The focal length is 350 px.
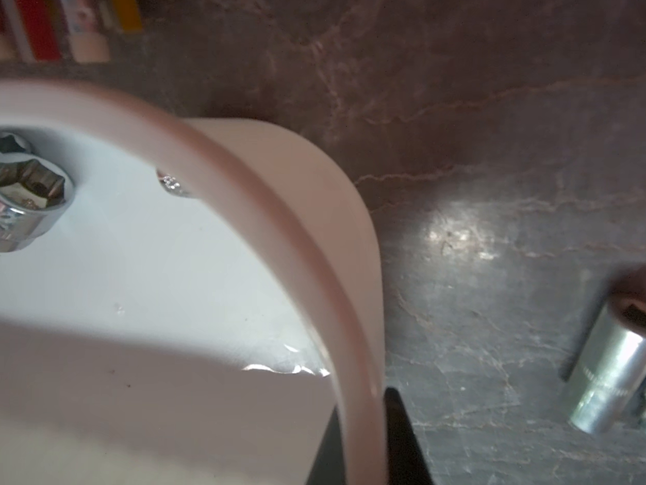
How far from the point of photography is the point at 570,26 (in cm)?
6.9

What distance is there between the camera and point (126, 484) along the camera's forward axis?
0.542 ft

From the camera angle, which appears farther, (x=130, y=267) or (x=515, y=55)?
(x=130, y=267)

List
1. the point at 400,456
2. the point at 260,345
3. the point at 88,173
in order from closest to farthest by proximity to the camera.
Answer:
1. the point at 400,456
2. the point at 88,173
3. the point at 260,345

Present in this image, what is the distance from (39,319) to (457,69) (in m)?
0.220

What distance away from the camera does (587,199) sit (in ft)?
0.289

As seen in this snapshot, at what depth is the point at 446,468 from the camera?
18.6 centimetres

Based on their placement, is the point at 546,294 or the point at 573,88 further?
the point at 546,294

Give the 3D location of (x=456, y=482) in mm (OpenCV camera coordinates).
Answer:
(74, 122, 191)

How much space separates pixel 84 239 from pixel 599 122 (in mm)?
188

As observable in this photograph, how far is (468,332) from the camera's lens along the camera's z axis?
128 mm

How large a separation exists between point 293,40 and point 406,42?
0.030 meters

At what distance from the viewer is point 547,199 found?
92 mm

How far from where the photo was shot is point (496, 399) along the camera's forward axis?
0.144 metres

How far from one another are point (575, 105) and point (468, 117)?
1.01 inches

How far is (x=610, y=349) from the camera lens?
97 mm

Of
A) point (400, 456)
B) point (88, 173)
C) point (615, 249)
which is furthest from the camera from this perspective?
point (88, 173)

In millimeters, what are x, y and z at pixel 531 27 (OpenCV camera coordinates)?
(48, -46, 72)

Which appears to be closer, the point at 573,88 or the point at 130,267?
the point at 573,88

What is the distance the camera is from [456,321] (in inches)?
5.00

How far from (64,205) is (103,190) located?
0.017 m

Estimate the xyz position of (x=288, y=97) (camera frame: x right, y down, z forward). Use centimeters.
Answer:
(-0.9, -3.9, 10.0)

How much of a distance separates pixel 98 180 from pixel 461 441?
190 millimetres
